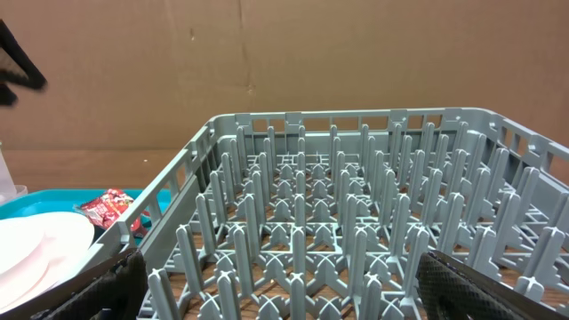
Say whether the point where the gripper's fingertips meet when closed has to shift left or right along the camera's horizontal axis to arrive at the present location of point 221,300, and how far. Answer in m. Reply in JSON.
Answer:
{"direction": "left", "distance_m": 0.043}

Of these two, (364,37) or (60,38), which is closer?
(364,37)

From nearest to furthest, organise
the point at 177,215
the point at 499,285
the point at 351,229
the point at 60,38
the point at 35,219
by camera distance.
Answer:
the point at 499,285
the point at 351,229
the point at 177,215
the point at 35,219
the point at 60,38

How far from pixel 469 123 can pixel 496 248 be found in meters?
0.280

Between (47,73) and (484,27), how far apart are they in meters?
0.878

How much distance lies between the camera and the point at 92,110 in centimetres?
65.2

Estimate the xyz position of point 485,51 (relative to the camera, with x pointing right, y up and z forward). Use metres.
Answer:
(0.367, 0.193, 0.513)

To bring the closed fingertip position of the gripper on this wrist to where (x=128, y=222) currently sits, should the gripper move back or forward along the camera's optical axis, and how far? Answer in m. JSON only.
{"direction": "forward", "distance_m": 0.169}

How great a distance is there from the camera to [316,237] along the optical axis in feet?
1.141

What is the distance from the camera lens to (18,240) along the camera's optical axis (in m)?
0.325

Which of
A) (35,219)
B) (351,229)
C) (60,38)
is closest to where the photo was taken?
(351,229)

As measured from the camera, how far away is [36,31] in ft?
1.939

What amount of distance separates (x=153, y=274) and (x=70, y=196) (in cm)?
38.3

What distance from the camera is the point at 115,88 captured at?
622 mm

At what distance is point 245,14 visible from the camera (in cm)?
53.1

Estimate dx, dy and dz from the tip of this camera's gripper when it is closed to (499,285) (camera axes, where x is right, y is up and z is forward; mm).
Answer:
(51, 5, -28)

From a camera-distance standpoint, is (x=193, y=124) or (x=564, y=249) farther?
(x=193, y=124)

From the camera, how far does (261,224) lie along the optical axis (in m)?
0.377

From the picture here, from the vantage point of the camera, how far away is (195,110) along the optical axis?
62.0 centimetres

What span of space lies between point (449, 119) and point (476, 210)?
0.212 m

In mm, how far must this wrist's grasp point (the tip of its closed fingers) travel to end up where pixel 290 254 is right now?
236

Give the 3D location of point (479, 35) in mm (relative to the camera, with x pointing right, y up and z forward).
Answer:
(349, 218, 503)

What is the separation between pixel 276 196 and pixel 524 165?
355 mm

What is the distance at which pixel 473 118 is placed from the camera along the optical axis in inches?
19.97

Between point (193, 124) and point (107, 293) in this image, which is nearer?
point (107, 293)

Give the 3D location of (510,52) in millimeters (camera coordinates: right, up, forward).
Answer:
(408, 190, 509)

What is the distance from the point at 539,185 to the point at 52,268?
1.951 feet
